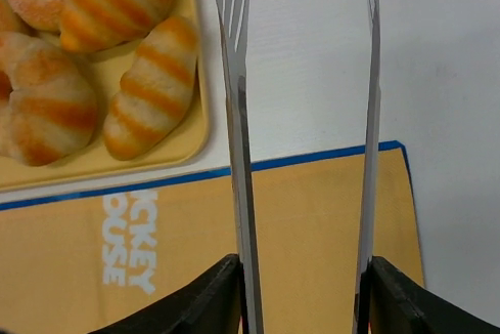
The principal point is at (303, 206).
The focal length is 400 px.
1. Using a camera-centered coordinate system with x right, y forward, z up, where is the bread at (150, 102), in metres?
(-0.121, 0.320, 0.082)
